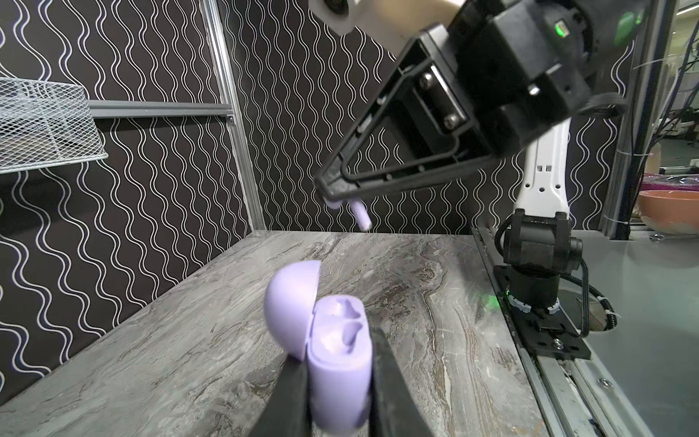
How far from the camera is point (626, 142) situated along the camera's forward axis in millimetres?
512

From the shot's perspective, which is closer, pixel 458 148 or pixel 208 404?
pixel 458 148

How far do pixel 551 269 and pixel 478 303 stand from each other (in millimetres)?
133

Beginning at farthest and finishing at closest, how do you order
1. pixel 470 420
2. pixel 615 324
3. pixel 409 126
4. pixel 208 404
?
pixel 615 324, pixel 208 404, pixel 470 420, pixel 409 126

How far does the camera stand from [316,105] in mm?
733

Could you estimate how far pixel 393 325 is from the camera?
408mm

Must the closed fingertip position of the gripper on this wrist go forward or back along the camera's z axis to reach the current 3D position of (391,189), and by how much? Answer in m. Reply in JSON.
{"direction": "forward", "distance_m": 0.026}

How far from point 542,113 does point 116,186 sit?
2.370 ft

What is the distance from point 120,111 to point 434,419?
0.746m

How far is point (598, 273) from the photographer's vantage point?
1.501 ft

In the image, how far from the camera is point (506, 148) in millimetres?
104

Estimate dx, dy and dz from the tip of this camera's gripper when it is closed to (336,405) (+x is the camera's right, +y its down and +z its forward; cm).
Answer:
(-0.1, -0.4, -3.3)

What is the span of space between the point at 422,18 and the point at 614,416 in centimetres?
41.0

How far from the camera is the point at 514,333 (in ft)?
1.190

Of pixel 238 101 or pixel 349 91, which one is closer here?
pixel 349 91

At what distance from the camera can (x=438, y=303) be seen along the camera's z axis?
1.441 feet

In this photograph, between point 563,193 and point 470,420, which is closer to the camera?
point 470,420

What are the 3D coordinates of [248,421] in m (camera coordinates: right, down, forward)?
(-0.116, 0.248, 0.299)

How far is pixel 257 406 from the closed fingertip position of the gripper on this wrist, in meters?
0.310

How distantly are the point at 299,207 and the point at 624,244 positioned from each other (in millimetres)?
841

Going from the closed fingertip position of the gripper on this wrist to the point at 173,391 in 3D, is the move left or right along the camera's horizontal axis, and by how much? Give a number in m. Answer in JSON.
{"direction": "left", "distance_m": 0.239}

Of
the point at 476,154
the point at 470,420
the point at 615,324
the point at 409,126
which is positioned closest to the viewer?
the point at 476,154

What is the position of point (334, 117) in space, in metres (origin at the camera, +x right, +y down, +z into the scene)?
(-0.026, -0.240, 0.724)

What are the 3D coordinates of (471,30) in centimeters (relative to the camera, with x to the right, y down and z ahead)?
(5.5, -7.0, 10.5)

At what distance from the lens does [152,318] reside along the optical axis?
495 mm

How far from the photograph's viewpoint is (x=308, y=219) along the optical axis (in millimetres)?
872

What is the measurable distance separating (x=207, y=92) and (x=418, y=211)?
72.7cm
